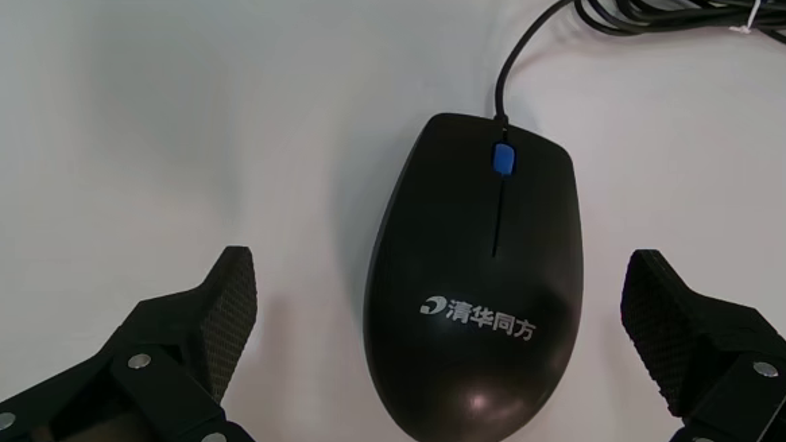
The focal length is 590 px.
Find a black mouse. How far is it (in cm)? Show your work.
Position in the image: (477, 278)
Edges: (371, 266), (579, 304)
Size in the image = √((579 − 371)² + (304 − 266)²) = 211 px
Real size ≈ 6.1 cm
Depth = focal length × real size / size in the image = 590 × 6.1 / 211 = 17.1 cm
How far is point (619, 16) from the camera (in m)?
0.27
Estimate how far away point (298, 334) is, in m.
0.18
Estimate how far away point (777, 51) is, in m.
0.28
